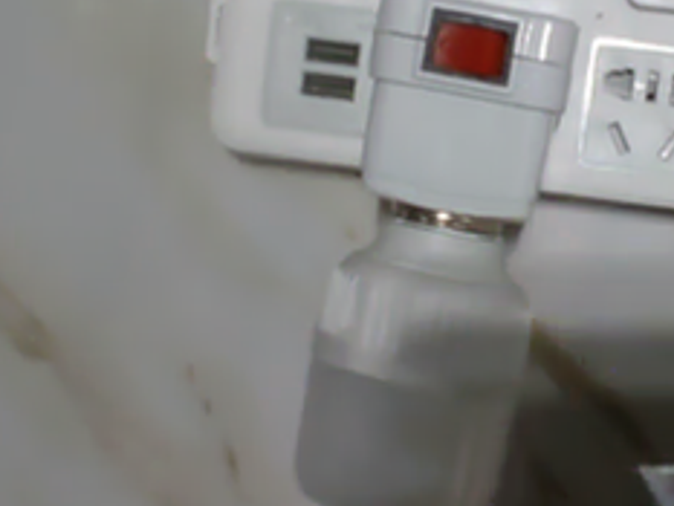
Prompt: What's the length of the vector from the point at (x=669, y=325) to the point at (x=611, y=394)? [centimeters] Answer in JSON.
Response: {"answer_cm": 2.6}

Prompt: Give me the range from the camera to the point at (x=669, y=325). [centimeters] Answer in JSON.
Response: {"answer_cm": 36.2}

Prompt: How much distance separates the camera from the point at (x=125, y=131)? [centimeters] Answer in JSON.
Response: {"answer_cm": 38.1}

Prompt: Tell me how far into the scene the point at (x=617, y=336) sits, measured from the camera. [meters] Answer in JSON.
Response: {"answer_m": 0.365}

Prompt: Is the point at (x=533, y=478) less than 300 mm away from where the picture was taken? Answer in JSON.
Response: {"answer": false}

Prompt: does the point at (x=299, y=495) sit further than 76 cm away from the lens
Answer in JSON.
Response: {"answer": false}

